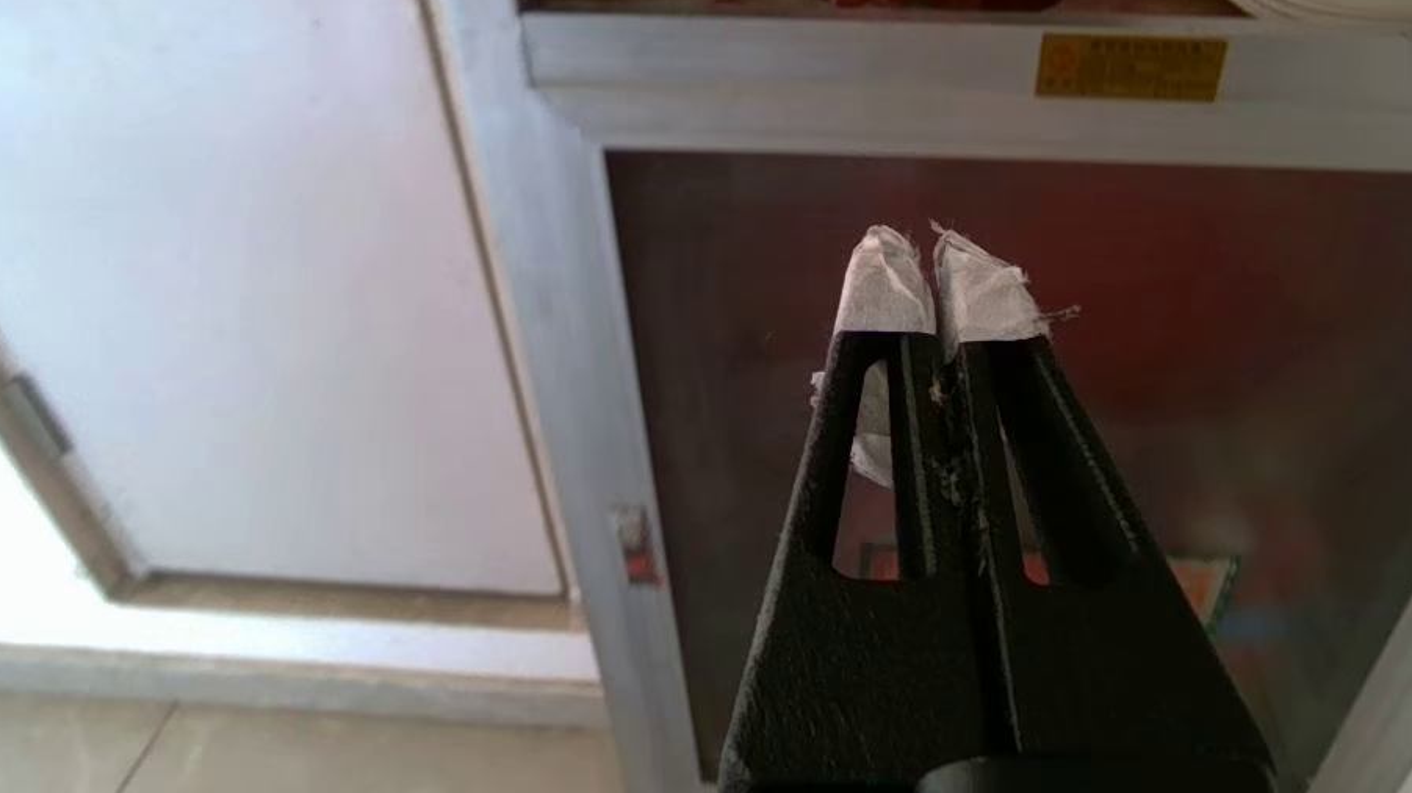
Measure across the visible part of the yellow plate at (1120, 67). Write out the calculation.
Physical span ≈ 9.4 cm
Edges: (1037, 64), (1224, 71)
Span in the image = √((1224 − 1037)² + (71 − 64)²) = 187 px
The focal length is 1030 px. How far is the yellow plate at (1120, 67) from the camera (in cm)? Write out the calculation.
Depth = focal length × physical span ÷ span in the image = 1030 × 9.4 ÷ 187 = 51.8 cm
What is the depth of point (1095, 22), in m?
0.52
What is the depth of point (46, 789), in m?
1.21
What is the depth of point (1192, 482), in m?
0.70
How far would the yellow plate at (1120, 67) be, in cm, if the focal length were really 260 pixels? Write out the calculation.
Depth = focal length × physical span ÷ span in the image = 260 × 9.4 ÷ 187 = 13.1 cm
